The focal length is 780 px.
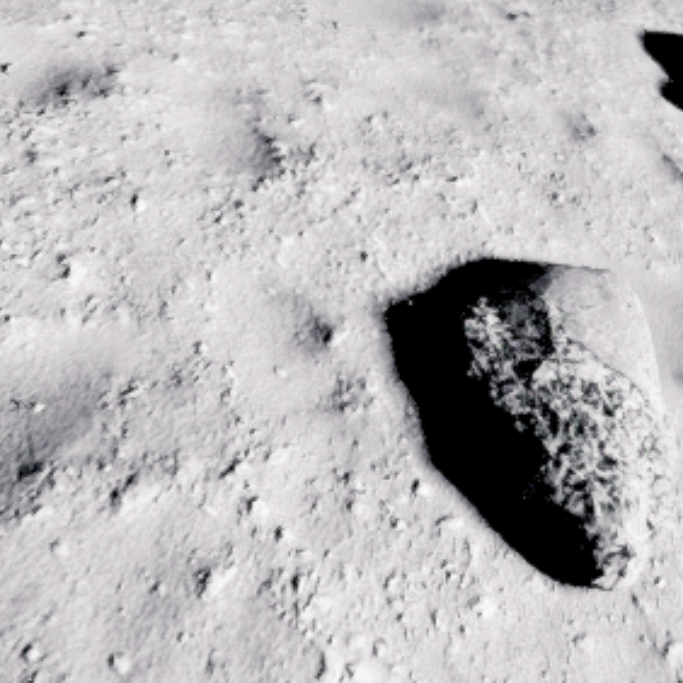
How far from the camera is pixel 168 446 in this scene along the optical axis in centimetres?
340

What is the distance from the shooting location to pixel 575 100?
7.08 meters

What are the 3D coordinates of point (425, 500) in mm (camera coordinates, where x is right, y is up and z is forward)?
(396, -675, 3603)

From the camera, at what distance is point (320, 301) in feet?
13.7

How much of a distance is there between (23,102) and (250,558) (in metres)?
2.74

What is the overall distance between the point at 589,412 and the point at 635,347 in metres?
0.78

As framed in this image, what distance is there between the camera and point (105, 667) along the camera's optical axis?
286cm

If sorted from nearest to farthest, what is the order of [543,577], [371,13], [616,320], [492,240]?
[543,577] < [616,320] < [492,240] < [371,13]

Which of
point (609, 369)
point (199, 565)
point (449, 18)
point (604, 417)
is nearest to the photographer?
point (199, 565)

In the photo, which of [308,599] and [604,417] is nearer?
[308,599]

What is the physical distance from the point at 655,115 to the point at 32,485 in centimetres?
690

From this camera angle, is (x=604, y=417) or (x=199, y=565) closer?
(x=199, y=565)

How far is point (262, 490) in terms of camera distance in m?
3.40

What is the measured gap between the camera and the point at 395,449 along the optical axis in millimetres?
3725

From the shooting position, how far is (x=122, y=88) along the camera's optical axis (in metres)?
4.76

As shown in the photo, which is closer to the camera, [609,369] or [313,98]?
[609,369]

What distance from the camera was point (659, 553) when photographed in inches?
151

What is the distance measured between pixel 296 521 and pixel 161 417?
692mm

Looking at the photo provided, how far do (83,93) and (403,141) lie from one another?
204cm

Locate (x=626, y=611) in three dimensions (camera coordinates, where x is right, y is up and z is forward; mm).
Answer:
(1293, -1194, 3563)

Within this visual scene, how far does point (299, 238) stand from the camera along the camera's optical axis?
4414 millimetres

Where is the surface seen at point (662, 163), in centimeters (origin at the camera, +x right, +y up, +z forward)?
(305, 167, 682)

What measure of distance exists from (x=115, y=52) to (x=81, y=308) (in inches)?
84.6
